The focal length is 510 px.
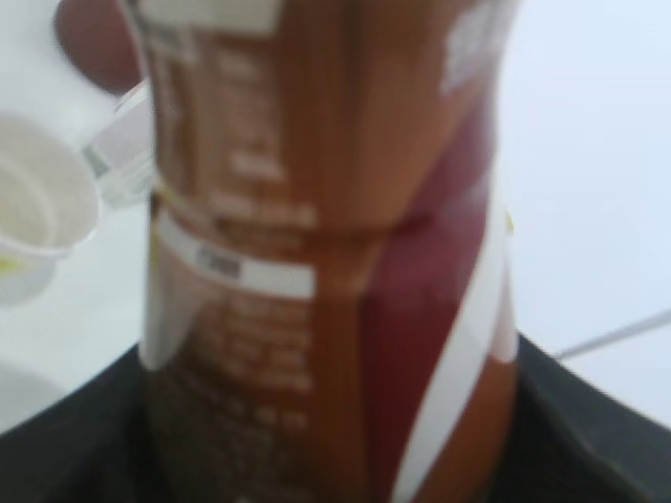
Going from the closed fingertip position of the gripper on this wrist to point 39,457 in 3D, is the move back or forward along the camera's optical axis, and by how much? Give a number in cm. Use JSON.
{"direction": "back", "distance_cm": 5.7}

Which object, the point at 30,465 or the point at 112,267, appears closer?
the point at 30,465

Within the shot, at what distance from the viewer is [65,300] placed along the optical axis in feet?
0.993

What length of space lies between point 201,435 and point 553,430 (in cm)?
4.8

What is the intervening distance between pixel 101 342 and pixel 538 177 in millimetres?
410

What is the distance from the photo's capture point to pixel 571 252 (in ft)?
1.774

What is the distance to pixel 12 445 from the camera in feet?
0.221

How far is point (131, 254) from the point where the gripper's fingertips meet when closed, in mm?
280

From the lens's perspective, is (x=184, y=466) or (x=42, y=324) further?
(x=42, y=324)

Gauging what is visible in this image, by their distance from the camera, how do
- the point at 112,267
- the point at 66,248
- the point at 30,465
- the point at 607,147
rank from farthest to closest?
the point at 607,147 → the point at 112,267 → the point at 66,248 → the point at 30,465

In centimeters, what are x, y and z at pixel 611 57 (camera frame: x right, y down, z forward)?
(24.8, -15.9, 47.1)

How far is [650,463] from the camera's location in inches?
2.39

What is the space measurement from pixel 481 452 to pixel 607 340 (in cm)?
57.6

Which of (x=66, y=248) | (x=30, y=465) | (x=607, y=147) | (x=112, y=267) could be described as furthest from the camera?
(x=607, y=147)

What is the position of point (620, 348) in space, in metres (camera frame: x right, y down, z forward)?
(0.316, 0.130, 0.581)

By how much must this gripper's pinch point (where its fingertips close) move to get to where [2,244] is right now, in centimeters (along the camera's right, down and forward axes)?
(-14.2, -2.0, 10.1)

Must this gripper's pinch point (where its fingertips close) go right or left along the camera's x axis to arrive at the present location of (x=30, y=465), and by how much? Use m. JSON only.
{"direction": "left", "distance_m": 0.036}

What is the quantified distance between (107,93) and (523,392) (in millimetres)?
458

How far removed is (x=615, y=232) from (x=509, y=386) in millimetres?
519

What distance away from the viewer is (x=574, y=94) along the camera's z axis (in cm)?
47.8

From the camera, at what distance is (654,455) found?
0.063 meters

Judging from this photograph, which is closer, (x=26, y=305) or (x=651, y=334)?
(x=26, y=305)

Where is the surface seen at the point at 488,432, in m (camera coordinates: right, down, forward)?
(0.024, 0.031, 0.081)

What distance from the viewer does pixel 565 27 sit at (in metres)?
0.459

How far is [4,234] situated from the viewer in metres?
0.229

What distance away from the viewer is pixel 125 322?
322mm

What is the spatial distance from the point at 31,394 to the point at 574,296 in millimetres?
508
